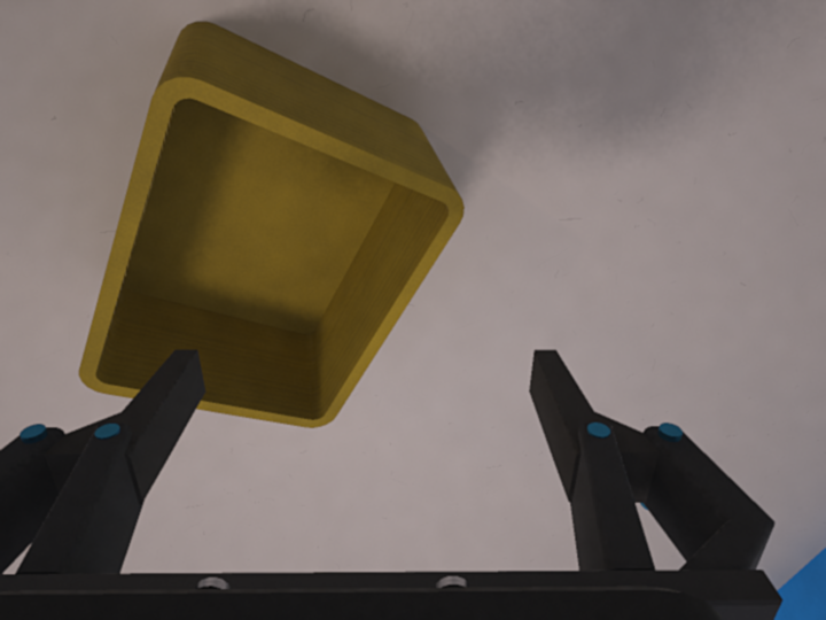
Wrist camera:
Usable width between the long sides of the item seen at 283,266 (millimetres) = 92
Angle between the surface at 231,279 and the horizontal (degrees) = 0
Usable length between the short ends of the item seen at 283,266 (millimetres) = 118
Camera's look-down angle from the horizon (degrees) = 48
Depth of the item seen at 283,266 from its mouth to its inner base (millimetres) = 58
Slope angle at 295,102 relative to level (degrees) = 90
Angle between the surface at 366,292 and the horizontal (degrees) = 90
